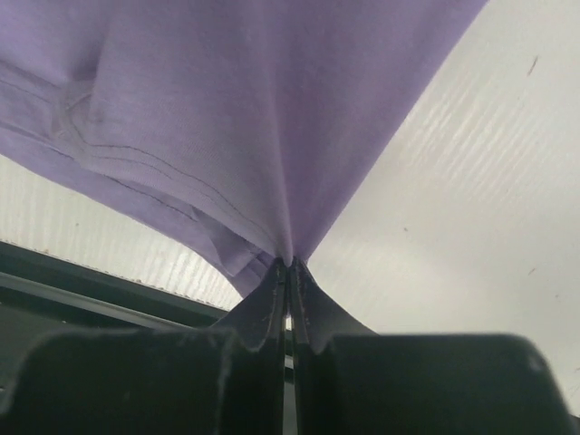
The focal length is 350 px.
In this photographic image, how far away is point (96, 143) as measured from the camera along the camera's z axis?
0.453 ft

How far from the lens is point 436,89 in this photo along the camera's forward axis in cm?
13.7

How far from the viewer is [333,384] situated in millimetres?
32

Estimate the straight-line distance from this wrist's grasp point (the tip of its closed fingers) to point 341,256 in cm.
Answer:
3.4

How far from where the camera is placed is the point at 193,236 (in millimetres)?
161

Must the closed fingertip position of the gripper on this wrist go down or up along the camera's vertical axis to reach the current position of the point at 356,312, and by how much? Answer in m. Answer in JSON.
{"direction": "down", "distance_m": 0.031}

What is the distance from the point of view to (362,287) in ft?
0.60

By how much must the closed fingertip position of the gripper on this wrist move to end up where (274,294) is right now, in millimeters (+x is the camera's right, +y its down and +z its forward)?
(-3, 3, -49)

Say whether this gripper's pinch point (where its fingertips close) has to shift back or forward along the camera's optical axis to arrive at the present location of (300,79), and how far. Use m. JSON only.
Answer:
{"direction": "back", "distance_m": 0.022}

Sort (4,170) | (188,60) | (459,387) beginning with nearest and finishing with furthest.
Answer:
(459,387) < (188,60) < (4,170)

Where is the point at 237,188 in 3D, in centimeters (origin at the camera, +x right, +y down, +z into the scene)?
(-2.2, -1.4, 14.8)

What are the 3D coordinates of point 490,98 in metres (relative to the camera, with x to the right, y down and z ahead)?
(0.080, -0.050, 0.140)

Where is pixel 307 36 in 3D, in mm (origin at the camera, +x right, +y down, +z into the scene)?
(6, -64, 121)

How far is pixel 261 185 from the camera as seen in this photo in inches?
5.72

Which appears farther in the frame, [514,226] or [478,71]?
[514,226]

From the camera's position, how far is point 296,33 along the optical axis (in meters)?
0.12

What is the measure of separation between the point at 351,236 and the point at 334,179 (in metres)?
0.03

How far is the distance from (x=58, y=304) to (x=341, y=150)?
0.535 ft

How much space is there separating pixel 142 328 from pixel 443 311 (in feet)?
0.55

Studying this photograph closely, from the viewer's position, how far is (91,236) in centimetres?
16.0

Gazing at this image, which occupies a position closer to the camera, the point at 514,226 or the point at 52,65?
the point at 52,65

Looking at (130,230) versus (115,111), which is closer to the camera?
(115,111)

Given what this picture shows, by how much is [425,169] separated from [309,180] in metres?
0.05

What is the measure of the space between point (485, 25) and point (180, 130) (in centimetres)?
11.9

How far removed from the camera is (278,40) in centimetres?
12.2

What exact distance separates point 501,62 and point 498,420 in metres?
0.14

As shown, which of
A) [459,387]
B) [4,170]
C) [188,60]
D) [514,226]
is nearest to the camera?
[459,387]
